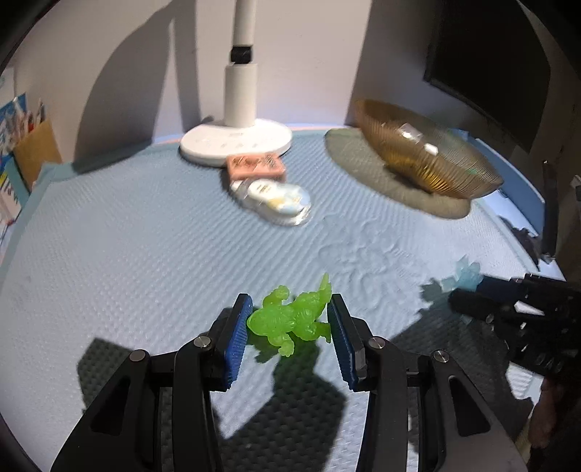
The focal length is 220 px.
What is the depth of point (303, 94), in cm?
34.8
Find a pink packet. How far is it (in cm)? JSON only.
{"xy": [256, 167], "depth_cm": 21.0}
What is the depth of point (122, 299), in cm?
12.4
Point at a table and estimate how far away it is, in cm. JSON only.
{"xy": [145, 236], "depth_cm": 16.4}
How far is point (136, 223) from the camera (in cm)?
17.3
